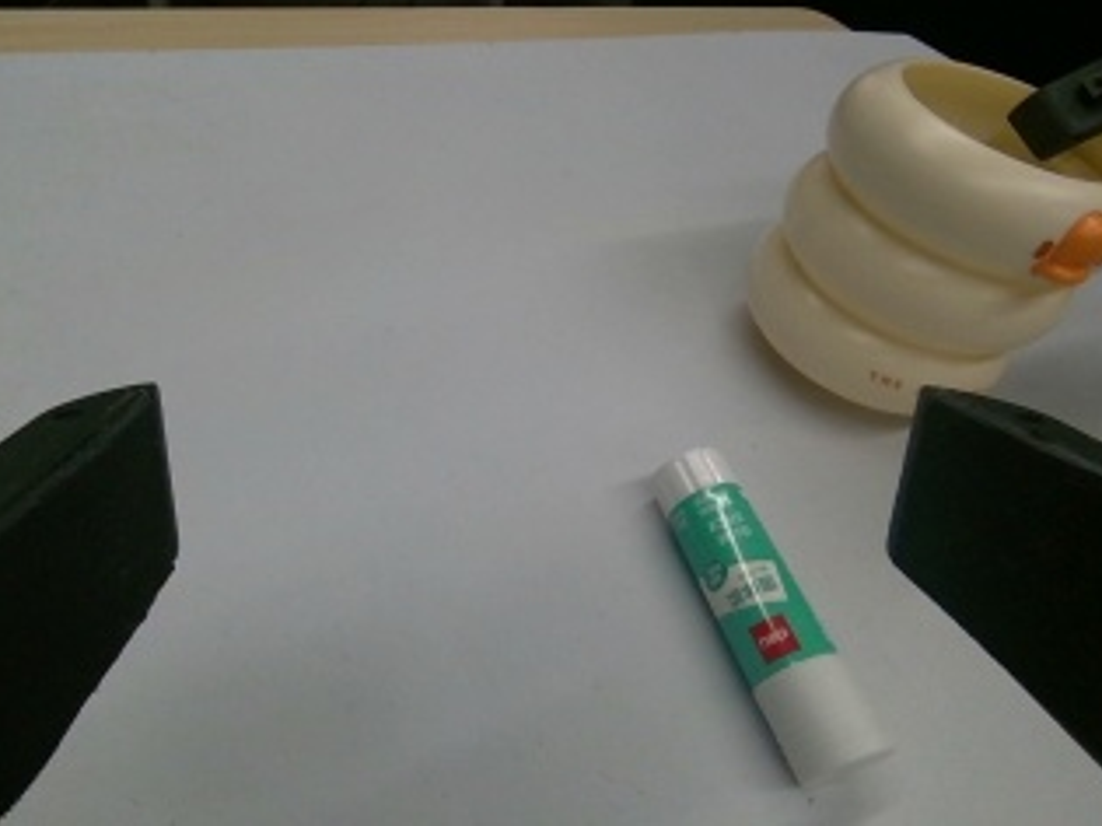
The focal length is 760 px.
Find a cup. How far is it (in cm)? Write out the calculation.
Position in the image: (942, 250)
Endpoints: (802, 170), (1060, 312)
Size in the image = √((1060 - 802)² + (312 - 170)²) = 294 px
Actual size ≈ 9.6 cm
Depth = focal length × actual size / size in the image = 760 × 9.6 / 294 = 24.8 cm
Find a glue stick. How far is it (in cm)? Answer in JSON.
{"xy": [764, 617], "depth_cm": 20.9}
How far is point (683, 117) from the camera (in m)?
0.450
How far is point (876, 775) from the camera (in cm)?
20.8
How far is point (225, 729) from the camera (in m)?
0.186
